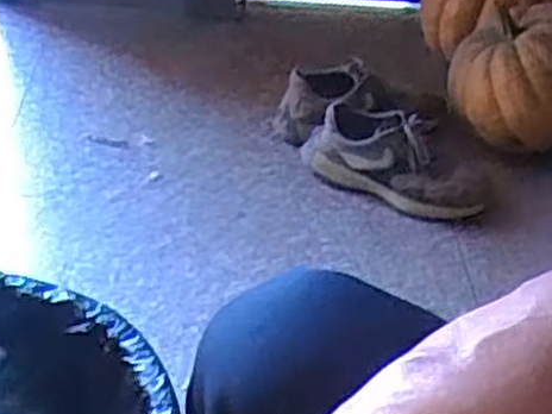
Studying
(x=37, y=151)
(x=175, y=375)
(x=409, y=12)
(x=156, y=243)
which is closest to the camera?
(x=175, y=375)

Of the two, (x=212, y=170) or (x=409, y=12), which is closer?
(x=212, y=170)

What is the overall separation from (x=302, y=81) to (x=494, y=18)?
0.288 m

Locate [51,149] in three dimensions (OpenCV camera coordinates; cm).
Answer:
(-30.6, -8.0, 117.8)

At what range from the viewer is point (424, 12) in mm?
1336

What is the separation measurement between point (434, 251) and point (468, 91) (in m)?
0.250

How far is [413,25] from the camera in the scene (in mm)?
1651

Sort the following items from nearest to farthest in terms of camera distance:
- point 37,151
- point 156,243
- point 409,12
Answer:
point 156,243 → point 37,151 → point 409,12

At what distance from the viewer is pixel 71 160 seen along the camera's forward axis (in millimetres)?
1174

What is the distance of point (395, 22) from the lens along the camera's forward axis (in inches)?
64.46

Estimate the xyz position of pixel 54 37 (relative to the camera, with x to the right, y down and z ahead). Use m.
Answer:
(-0.362, -0.277, 1.397)

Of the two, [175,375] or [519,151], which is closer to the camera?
[175,375]

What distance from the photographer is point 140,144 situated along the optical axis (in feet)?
3.959

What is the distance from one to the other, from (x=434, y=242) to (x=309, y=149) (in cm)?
22.0

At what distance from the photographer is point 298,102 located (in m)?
1.195

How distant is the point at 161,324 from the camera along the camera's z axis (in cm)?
94.4

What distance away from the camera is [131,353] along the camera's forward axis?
56.1cm

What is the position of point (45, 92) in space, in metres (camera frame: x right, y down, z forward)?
(-0.343, -0.172, 1.283)

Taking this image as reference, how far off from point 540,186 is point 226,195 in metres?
0.426

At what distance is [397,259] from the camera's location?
106.5 cm

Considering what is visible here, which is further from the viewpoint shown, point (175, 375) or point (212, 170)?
point (212, 170)

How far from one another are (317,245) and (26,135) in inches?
17.47

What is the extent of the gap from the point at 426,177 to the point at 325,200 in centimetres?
13.8
